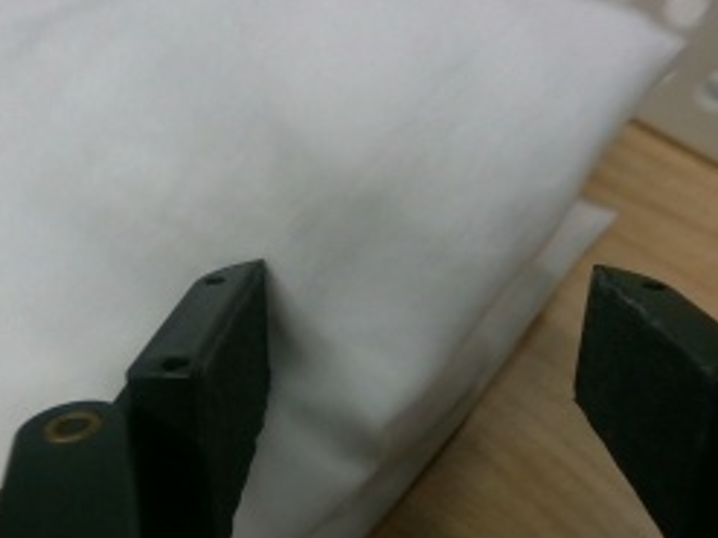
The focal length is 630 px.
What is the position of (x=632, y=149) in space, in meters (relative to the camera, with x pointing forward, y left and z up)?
(0.164, -0.071, 0.031)

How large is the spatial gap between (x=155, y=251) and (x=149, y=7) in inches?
2.86

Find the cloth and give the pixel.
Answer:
[109,155]

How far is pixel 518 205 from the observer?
107 millimetres

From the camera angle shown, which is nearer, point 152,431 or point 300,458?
point 152,431

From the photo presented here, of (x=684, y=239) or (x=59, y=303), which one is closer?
(x=59, y=303)

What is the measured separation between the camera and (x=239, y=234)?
4.61 inches

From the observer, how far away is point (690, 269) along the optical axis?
0.475ft

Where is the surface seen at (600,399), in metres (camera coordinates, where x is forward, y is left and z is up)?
(0.088, -0.034, -0.018)

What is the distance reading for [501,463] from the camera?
0.123m

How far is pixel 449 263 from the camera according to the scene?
4.08 inches

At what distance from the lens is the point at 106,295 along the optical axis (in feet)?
0.386

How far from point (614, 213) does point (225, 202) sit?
0.303 feet

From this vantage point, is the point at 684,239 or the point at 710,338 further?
the point at 684,239

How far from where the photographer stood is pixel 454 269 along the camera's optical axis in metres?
0.103

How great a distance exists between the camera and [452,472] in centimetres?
12.2

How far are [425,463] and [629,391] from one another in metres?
0.052
